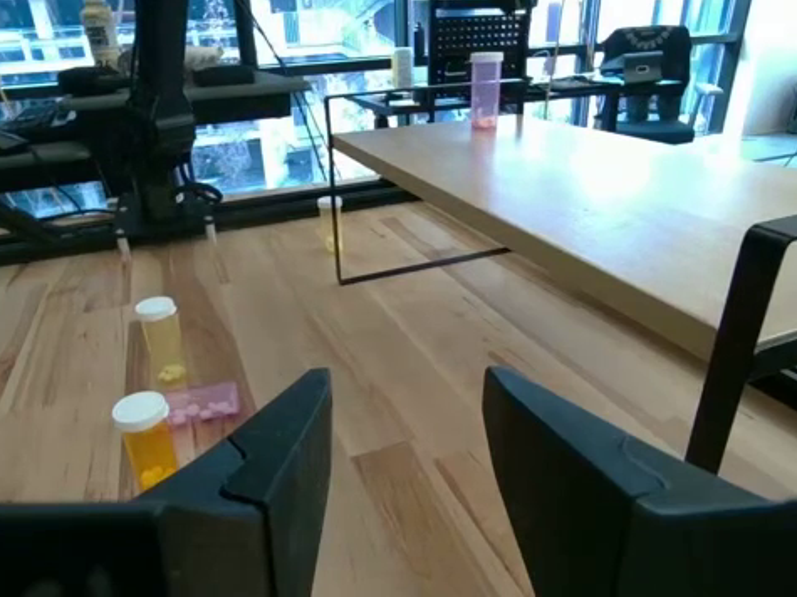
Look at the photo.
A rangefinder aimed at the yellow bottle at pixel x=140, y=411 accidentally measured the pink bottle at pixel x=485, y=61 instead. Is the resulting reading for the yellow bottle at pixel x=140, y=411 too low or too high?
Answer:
too high
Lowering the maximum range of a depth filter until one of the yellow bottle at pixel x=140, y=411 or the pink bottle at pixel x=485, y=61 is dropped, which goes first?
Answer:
the pink bottle
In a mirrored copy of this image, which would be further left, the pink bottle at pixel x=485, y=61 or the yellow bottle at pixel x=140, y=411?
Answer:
the pink bottle
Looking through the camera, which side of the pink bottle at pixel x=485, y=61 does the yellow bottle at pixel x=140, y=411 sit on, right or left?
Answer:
left
